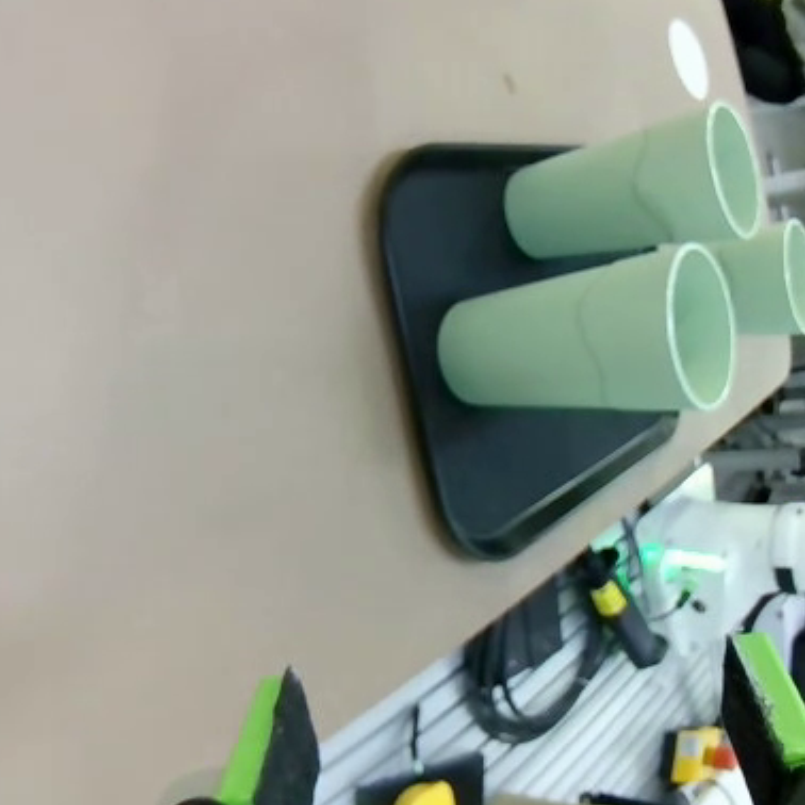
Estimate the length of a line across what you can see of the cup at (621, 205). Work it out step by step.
True size: about 17.2 cm
Opposite edges: (515, 241), (754, 162)
Size in the image = sqrt((754 - 515)^2 + (241 - 162)^2) = 252 px
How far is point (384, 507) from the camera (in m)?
0.427
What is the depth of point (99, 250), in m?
0.305
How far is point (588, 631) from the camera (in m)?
0.836
